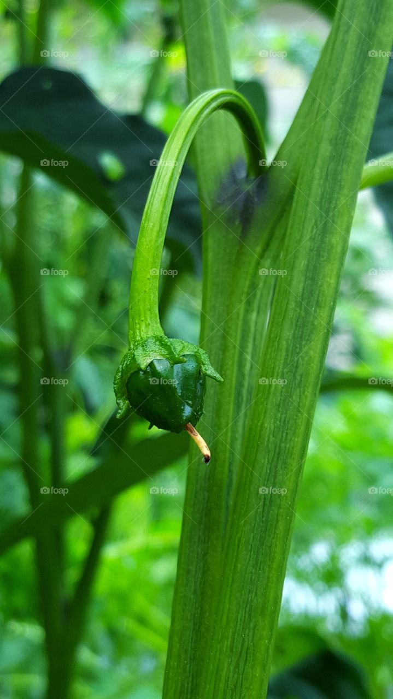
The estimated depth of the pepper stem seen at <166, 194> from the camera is 119 mm.
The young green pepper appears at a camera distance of 118 mm.
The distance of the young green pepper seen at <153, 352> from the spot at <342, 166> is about 36 mm.
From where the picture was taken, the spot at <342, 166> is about 132 mm away.
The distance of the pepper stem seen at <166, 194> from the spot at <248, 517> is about 40 mm.
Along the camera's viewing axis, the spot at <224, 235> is 149 mm out.
